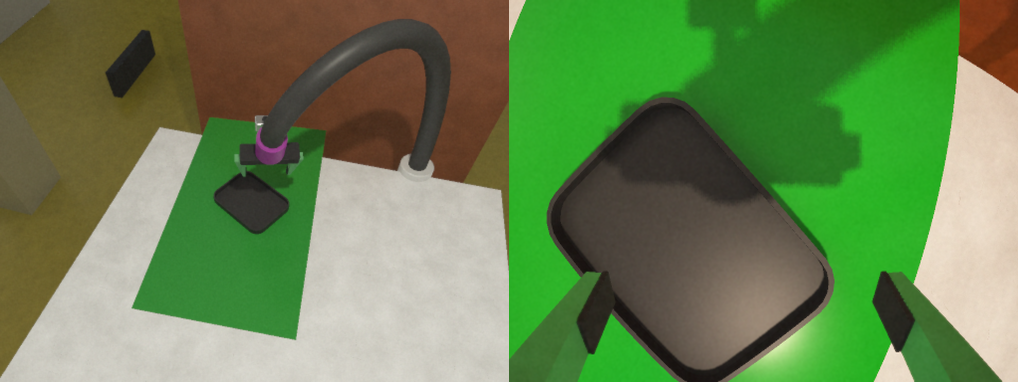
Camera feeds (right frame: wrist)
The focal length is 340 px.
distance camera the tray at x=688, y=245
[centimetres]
22.0 cm

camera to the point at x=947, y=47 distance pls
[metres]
0.230 m

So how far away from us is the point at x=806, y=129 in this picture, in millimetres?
225 mm

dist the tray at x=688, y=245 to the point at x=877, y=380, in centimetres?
18.7 cm

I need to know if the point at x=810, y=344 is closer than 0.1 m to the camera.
No

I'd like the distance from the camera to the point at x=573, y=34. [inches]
8.5 in

